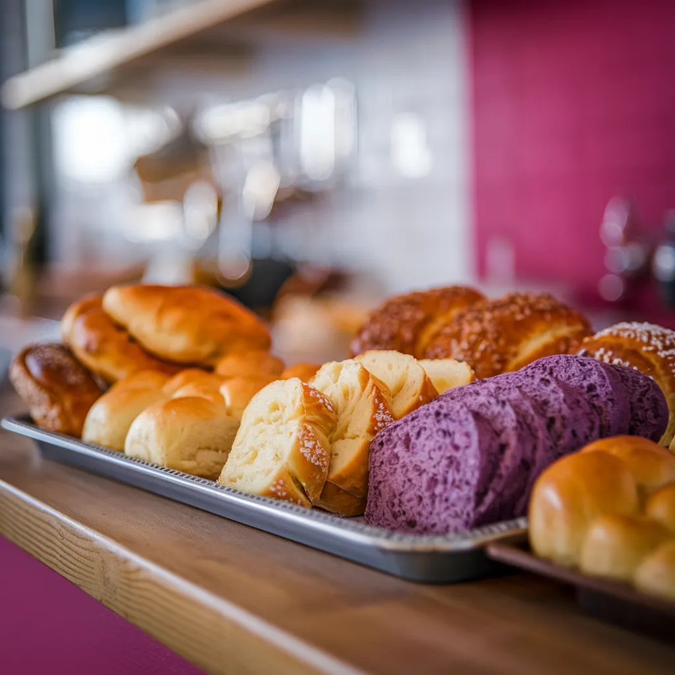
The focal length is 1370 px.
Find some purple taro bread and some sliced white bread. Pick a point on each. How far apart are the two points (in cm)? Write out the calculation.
Purple taro bread: at (430, 469), depth ~ 86.2 cm
Sliced white bread: at (283, 443), depth ~ 93.1 cm
Gap in the image plane ~ 9.6 cm
Depth gap = 93.1 - 86.2 = 6.9 cm
Distance = sqrt(gap in the image plane**2 + depth gap**2) = sqrt(9.6**2 + 6.9**2) = 11.8 cm
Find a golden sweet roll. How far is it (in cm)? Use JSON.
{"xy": [186, 322], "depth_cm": 121.9}
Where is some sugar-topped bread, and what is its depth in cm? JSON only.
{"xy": [352, 425], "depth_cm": 95.1}
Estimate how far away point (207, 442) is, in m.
1.025
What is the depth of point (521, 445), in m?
0.839
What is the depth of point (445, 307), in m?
1.239
